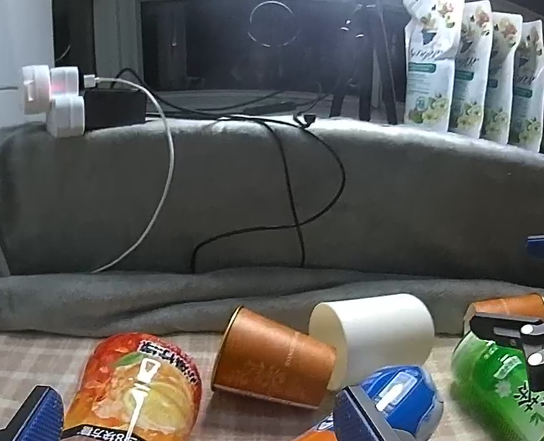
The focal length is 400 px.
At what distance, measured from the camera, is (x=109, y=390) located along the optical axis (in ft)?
0.618

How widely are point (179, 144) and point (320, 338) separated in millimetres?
213

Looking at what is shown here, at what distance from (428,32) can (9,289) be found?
2.107ft

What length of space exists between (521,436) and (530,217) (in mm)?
270

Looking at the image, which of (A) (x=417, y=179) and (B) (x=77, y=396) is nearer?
(B) (x=77, y=396)

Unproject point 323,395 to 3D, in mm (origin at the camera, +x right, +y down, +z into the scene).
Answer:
(40, 124, 267)

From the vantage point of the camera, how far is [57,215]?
37.0 cm

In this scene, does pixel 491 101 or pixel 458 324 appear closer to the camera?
pixel 458 324

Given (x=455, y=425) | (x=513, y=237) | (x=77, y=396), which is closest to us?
(x=77, y=396)

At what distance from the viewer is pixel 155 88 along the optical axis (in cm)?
107.3

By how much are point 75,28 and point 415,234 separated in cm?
92.2

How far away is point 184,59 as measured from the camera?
3.473 ft

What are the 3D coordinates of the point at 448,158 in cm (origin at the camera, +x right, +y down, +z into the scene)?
(18.2, -6.8, 38.1)

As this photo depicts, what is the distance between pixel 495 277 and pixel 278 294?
272mm

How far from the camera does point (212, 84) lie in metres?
1.092

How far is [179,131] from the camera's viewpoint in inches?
14.11

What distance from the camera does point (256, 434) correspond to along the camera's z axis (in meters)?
0.260

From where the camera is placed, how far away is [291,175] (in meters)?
0.373

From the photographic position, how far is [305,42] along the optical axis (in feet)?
3.488

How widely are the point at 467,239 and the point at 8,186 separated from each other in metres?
0.497

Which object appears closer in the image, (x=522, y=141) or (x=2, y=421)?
(x=2, y=421)

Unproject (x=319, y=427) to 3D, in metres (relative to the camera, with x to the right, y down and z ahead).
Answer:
(0.031, 0.116, 0.206)

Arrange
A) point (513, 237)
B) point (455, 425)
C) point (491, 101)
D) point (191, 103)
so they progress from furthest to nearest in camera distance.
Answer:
point (191, 103) → point (491, 101) → point (513, 237) → point (455, 425)
